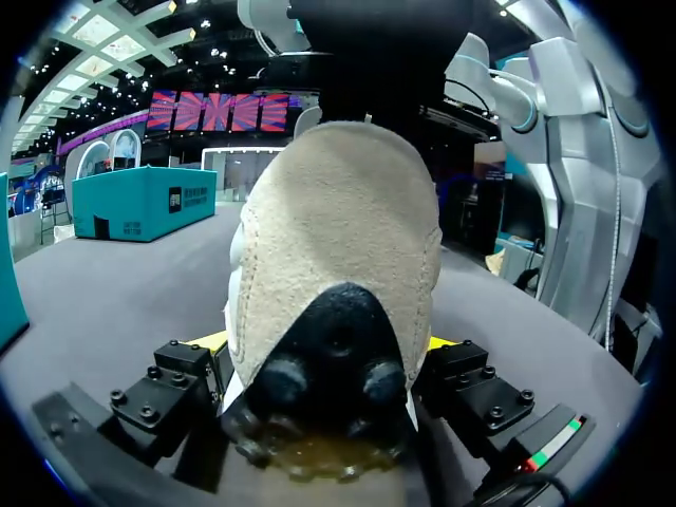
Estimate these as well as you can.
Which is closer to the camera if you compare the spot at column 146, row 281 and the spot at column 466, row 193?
spot at column 146, row 281
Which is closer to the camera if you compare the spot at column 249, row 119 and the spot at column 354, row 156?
spot at column 354, row 156
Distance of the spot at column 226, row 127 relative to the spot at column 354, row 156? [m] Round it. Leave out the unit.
5.7
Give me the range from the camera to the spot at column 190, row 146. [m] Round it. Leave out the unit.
4.1
